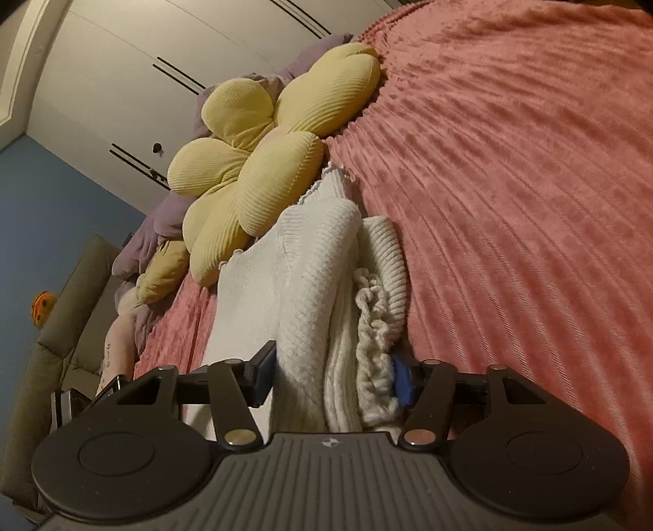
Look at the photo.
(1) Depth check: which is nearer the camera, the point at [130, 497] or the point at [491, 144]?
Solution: The point at [130, 497].
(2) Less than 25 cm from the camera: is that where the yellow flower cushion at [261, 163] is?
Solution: No.
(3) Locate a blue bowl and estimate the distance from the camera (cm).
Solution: Blue bowl not visible.
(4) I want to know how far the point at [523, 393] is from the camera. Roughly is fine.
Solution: 7 cm.
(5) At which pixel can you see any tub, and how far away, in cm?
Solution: Tub not found.
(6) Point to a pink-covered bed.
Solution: [531, 171]
